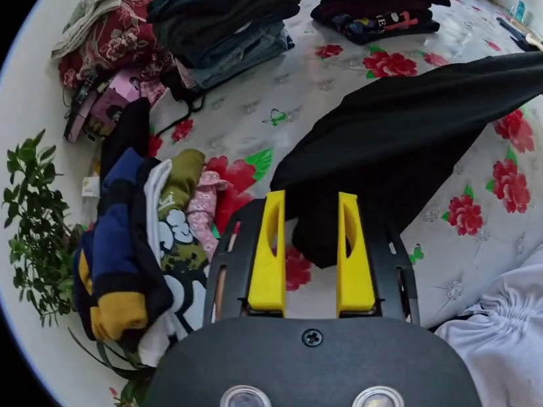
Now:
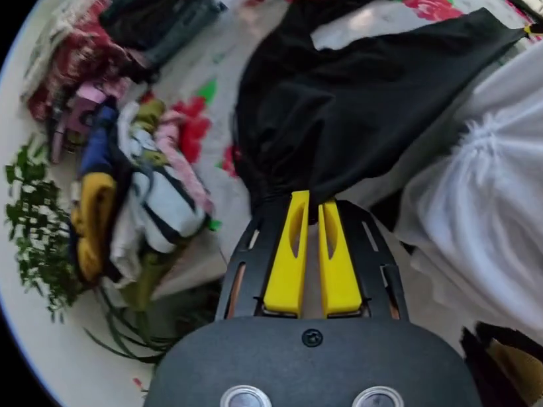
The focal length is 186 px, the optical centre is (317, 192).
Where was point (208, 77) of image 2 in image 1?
[263, 141]
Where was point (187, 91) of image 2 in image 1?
[234, 146]
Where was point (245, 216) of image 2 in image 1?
hidden
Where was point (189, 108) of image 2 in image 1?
[234, 173]
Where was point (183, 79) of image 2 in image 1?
[230, 125]
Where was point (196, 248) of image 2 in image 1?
hidden
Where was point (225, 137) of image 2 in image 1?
hidden
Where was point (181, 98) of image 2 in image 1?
[224, 151]
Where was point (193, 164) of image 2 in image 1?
hidden
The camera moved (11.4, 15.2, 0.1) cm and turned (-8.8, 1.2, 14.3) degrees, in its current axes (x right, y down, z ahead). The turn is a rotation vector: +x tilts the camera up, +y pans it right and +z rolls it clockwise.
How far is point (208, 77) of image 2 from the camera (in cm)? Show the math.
Match in image 1: (263, 141)
Lens distortion: too large to triangulate
Depth ~ 37.0 cm
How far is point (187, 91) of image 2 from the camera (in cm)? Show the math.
Match in image 1: (234, 146)
Lens distortion: too large to triangulate
Depth ~ 37.6 cm
